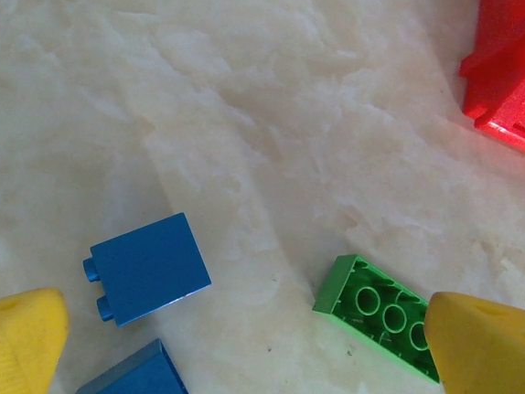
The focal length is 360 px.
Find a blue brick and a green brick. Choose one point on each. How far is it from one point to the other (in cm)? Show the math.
Blue brick: at (147, 268), depth: about 13.9 cm
Green brick: at (378, 307), depth: about 16.8 cm
Difference in the image plane: about 10.4 cm
Depth difference = 16.8 - 13.9 = 2.9 cm
Straight-line distance = sqrt(difference in the image plane^2 + depth difference^2) = sqrt(10.4^2 + 2.9^2) = 10.8 cm
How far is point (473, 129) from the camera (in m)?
0.241
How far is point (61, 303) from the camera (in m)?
0.092
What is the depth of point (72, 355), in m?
0.153
